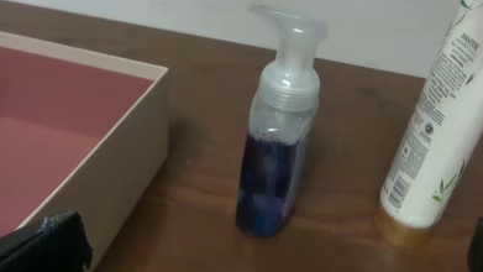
Q1. Within 2 centimeters, is the end effector aimed at the bottle located at column 284, row 104? Answer yes or no.
A1. no

Q2. How far is the bottle located at column 284, row 104 from me, looking through this camera?
A2. 25.7 centimeters

